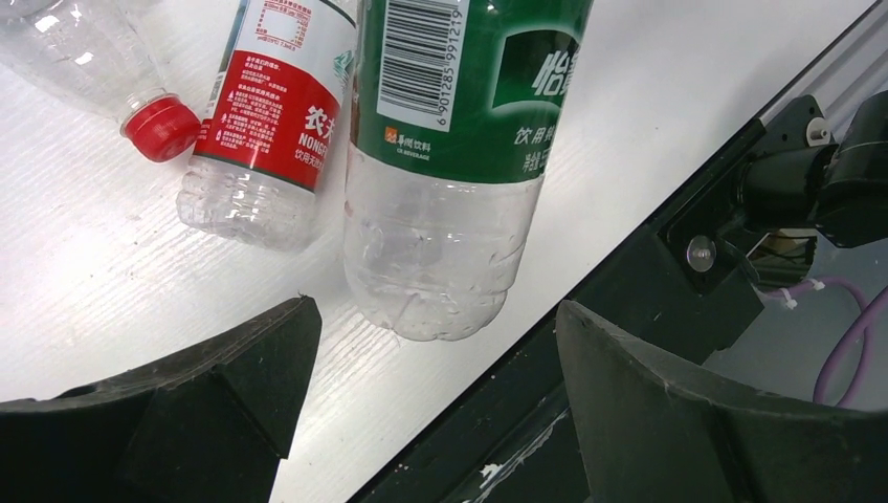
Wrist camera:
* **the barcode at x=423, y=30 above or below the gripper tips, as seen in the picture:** above
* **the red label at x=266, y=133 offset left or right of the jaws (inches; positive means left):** 3.3
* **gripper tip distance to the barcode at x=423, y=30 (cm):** 8.2
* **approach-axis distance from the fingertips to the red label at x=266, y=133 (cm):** 10.0
